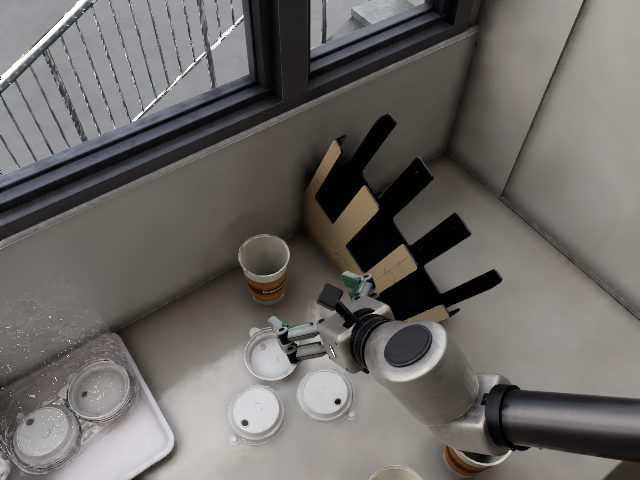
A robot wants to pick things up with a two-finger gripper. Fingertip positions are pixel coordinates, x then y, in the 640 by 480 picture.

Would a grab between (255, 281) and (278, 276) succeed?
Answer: No

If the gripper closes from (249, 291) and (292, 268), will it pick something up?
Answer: Yes

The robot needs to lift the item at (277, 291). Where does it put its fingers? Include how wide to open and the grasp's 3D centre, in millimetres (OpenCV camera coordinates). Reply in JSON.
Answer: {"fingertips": [[242, 282], [290, 275]], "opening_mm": 83, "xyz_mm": [-91, 66, 957]}

